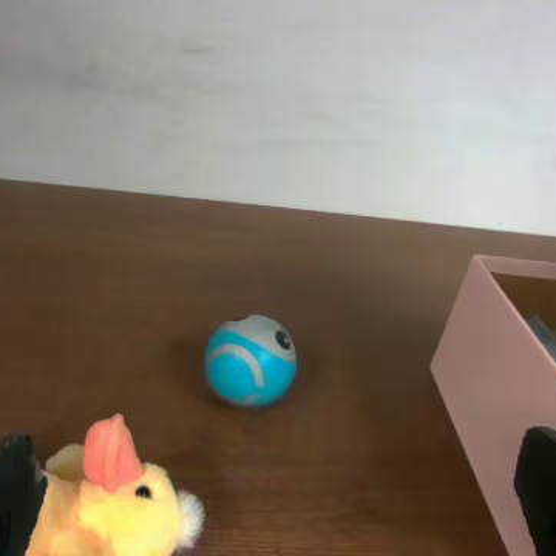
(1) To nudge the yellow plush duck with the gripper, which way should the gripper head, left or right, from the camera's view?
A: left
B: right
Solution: A: left
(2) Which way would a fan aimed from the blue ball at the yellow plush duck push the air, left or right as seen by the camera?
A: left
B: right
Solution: A: left
